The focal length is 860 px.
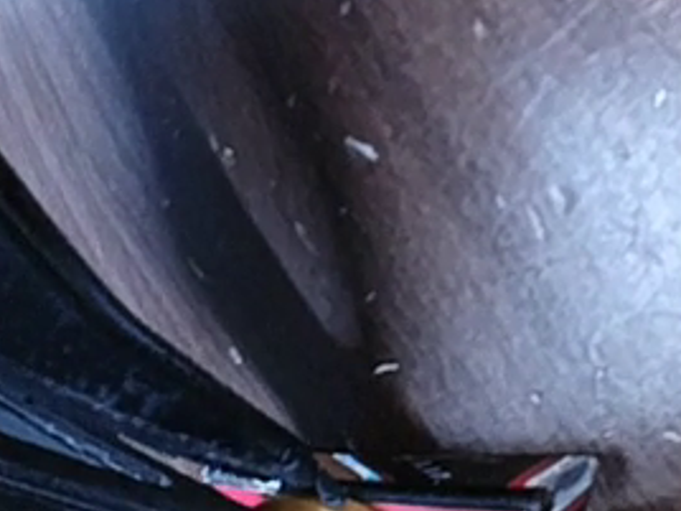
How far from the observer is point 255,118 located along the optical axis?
0.12m

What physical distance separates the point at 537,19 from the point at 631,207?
0.072ft

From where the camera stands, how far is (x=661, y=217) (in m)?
0.08

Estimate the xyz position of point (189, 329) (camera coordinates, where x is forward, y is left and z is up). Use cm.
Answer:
(14.7, 2.6, -1.3)

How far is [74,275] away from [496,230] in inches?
1.81

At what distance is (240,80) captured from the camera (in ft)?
0.40

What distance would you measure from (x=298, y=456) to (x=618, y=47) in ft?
0.20

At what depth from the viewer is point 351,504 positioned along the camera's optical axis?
10.3cm

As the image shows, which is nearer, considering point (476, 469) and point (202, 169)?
point (476, 469)

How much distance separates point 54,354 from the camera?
8.6 centimetres

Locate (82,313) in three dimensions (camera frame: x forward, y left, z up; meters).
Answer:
(0.087, 0.027, -0.006)

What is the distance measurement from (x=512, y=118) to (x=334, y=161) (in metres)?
0.03

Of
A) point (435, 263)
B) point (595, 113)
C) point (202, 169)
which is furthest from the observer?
point (202, 169)

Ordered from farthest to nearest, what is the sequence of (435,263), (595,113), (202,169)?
(202,169), (435,263), (595,113)

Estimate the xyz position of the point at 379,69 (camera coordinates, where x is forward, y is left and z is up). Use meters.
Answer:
(0.103, -0.005, 0.022)

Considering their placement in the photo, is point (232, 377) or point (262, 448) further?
point (232, 377)

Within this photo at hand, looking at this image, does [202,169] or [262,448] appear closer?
[262,448]

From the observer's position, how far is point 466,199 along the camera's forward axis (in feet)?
0.32

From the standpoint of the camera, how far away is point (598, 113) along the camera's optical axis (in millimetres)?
83

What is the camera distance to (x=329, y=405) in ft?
0.41

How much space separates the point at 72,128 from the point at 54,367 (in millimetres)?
91

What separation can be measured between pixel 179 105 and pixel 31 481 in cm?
6.8

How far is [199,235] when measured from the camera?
0.14 meters
